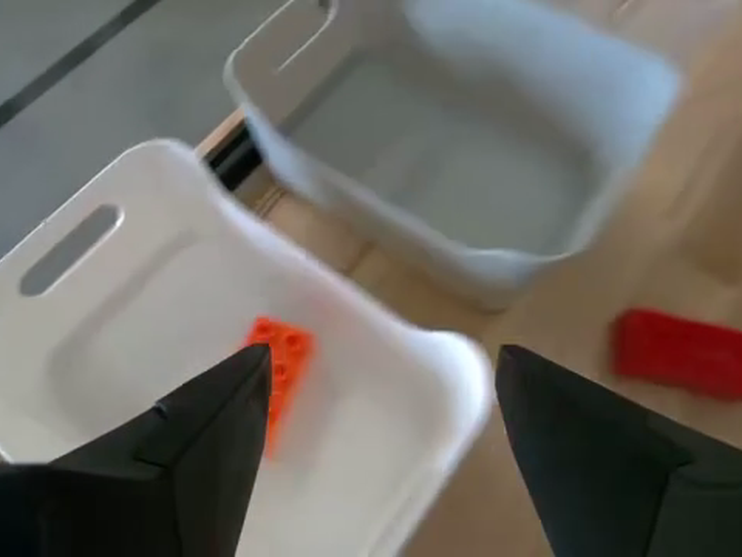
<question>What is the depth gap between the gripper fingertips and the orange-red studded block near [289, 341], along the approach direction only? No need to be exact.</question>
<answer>5 in</answer>
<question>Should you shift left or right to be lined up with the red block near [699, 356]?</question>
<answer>Right</answer>
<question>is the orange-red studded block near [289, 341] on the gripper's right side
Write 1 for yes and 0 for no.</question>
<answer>0</answer>
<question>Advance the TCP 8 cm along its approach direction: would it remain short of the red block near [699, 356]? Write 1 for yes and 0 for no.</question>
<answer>1</answer>
